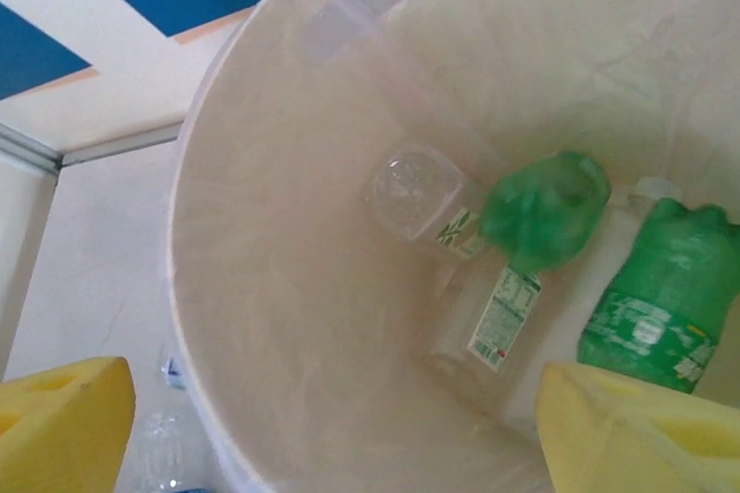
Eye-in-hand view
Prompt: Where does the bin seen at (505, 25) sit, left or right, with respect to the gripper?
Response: right

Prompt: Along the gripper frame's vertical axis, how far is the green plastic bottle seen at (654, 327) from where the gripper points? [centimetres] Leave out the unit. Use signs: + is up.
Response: -10.3

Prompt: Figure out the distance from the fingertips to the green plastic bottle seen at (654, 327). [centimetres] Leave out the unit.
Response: 23.6

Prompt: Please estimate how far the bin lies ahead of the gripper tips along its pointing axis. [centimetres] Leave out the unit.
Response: 23.1

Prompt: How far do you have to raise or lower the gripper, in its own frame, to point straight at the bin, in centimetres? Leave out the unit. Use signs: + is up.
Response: 2.9

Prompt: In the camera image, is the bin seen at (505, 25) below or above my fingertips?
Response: above

